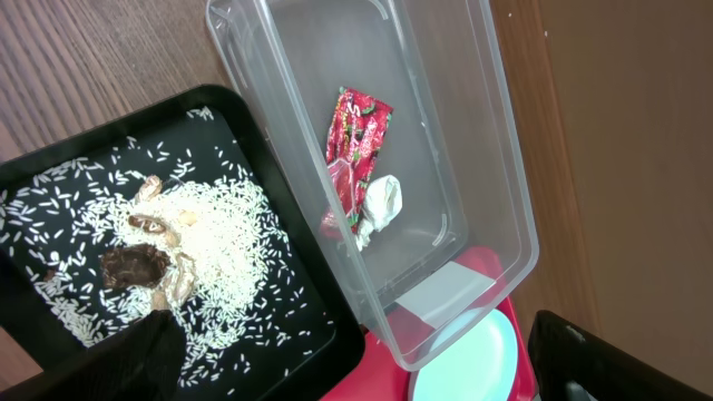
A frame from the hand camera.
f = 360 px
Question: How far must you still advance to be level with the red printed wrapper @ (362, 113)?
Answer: 0.26 m.

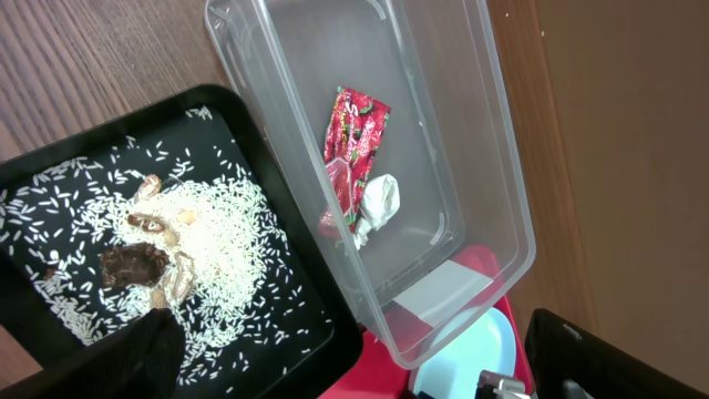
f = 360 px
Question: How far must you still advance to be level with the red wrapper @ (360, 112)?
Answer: 0.26 m.

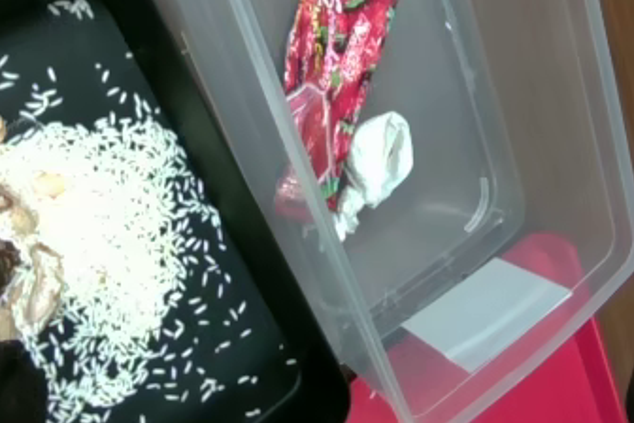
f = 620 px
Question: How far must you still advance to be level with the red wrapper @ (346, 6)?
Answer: 0.26 m.

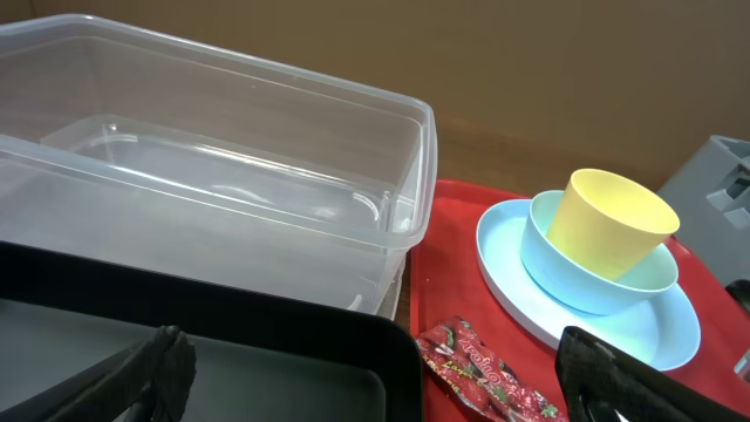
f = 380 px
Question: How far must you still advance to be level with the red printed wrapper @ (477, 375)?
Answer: 0.10 m.

